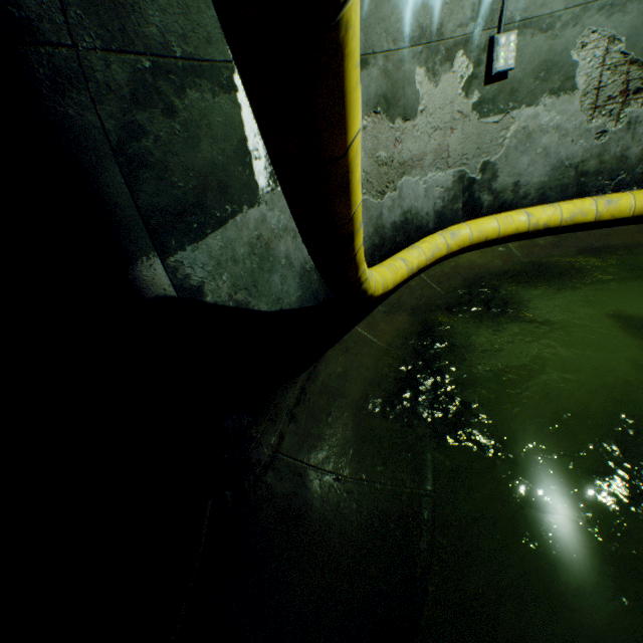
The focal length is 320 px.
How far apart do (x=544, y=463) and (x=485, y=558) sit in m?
0.96

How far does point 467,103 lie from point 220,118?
3832 mm

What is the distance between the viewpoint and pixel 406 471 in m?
2.74

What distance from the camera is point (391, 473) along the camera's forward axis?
2746 mm

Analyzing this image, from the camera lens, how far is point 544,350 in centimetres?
374

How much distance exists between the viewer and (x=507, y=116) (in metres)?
4.62

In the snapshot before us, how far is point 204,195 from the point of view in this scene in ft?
7.20

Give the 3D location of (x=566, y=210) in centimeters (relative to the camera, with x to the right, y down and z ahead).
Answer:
(377, -171, 496)

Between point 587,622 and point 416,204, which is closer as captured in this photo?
point 587,622

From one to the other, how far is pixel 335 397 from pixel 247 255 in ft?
5.56

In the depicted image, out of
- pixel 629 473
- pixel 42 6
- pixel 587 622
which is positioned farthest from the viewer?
pixel 629 473

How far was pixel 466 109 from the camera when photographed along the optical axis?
4492mm

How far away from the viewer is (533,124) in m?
4.71

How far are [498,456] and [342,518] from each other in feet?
4.85

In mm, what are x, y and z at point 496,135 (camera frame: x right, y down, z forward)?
(2590, -2754, 4750)

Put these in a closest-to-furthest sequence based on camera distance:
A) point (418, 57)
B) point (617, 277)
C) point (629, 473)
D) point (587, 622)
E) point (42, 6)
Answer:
1. point (42, 6)
2. point (587, 622)
3. point (629, 473)
4. point (418, 57)
5. point (617, 277)

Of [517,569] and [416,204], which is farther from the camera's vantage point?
[416,204]

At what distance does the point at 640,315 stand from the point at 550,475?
2.70 m

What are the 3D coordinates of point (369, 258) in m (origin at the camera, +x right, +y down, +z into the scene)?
(0.71, -0.93, 4.77)

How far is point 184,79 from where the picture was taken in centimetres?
194

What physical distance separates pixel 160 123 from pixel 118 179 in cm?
48

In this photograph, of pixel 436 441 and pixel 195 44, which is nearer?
pixel 195 44

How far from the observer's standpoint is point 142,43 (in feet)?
5.33
